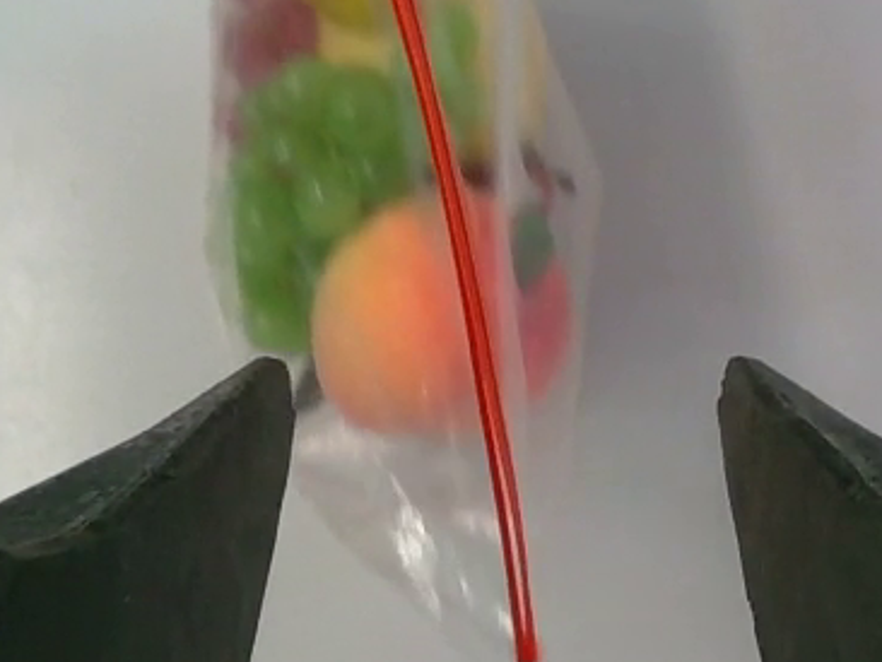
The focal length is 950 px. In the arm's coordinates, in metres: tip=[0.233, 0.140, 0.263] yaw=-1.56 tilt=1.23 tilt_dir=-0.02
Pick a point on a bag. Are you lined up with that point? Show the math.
Bag: at (408, 184)
Spot straight below the gripper: (444, 517)
Error right in the image ≈ -0.018 m
Error up in the image ≈ 0.074 m
Image right, in the arm's axes = (cos(yaw), sin(yaw)) = (cos(-1.56), sin(-1.56)) = (0.011, -1.000)
Image up, in the arm's axes = (-sin(yaw), cos(yaw)) = (1.000, 0.011)
Move = error right × image right + error up × image up = -0.018 × (0.011, -1.000) + 0.074 × (1.000, 0.011) = (0.074, 0.019) m
Target = tip + move = (0.233, 0.140) + (0.074, 0.019) = (0.307, 0.159) m
Distance to move = √(0.074² + 0.019²) = 0.076 m
Lined up (within 0.02 m)? 0.076 ≥ 0.02, so no
